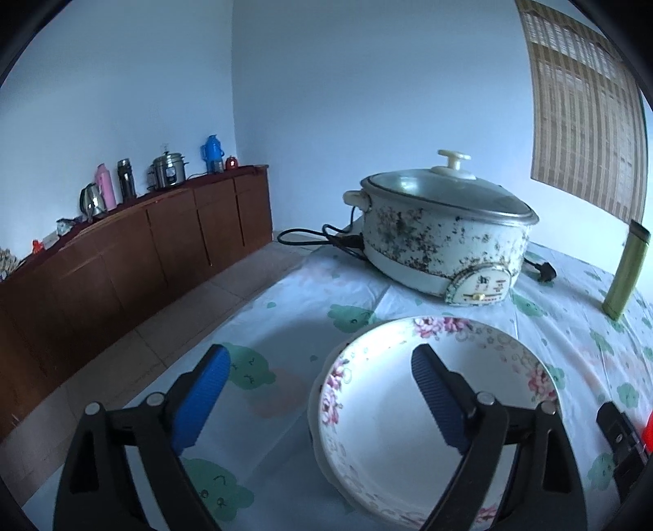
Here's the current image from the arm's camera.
Estimate the camera's range to the surface at (264, 463). -> 13.7 cm
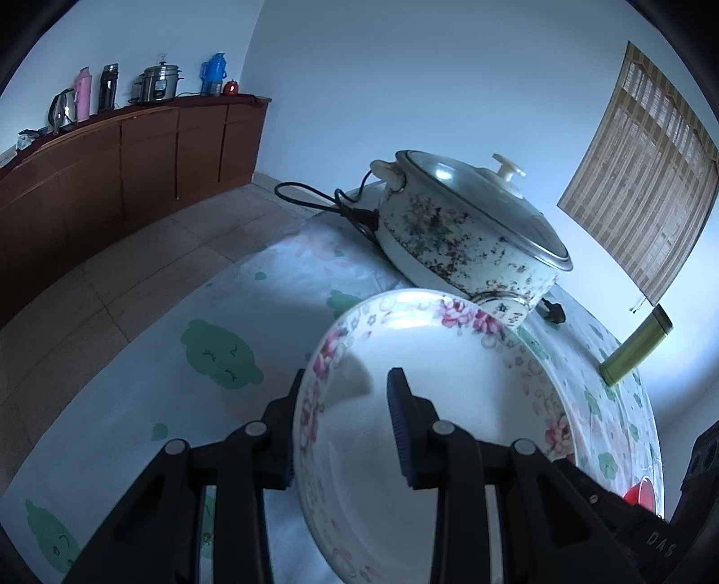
Estimate the camera's range to the surface at (235, 280). -> 23.7 cm
